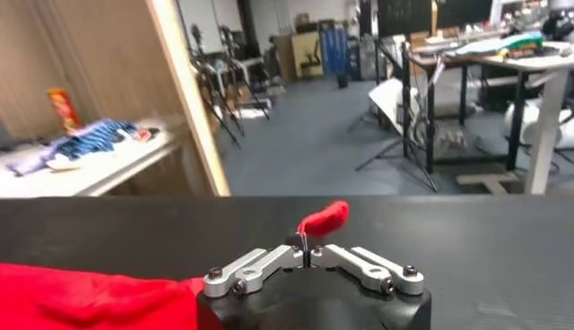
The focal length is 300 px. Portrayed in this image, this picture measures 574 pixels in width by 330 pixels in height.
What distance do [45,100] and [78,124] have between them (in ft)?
1.669

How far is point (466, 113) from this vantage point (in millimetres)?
3032

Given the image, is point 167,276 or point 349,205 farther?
point 349,205

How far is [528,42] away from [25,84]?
239.6 cm

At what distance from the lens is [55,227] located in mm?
506

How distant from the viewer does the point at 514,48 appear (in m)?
1.244

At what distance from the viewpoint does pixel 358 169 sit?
233.4 centimetres

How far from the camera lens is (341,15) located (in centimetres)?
662.0

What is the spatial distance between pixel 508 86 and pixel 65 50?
3774 mm

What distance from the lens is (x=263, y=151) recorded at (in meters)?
3.209

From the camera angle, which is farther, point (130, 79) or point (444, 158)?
point (444, 158)

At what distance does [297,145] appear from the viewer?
315.6 centimetres

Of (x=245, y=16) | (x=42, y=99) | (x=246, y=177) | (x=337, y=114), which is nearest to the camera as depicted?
(x=42, y=99)

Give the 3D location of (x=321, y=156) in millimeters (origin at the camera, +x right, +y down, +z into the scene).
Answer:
(308, -128, 2771)

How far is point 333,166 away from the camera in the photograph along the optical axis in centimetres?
251.2

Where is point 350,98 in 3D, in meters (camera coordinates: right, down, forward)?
(0.986, -1.151, 4.725)

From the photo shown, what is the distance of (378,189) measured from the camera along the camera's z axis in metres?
2.017

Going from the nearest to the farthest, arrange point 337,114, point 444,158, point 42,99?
1. point 42,99
2. point 444,158
3. point 337,114

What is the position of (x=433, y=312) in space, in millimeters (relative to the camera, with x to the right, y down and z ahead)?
(121, 119, 244)

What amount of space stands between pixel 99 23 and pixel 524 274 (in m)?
1.588

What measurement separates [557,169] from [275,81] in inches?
199.57

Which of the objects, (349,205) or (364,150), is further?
(364,150)

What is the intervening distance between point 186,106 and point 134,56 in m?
0.600
